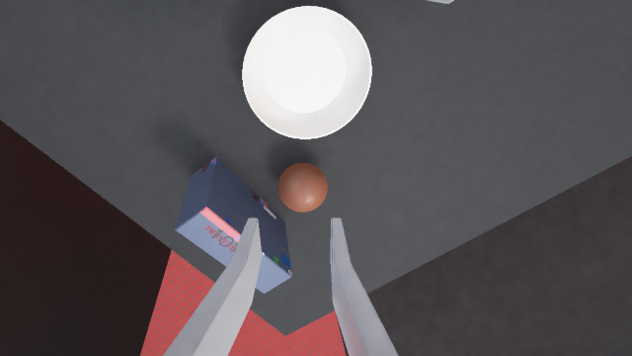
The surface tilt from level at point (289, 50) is 0 deg.
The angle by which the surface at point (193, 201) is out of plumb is 0 deg.
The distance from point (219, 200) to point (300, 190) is 2.5 inches.
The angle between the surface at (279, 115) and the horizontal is 43 deg.
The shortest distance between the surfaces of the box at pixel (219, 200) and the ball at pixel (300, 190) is 0.9 inches.
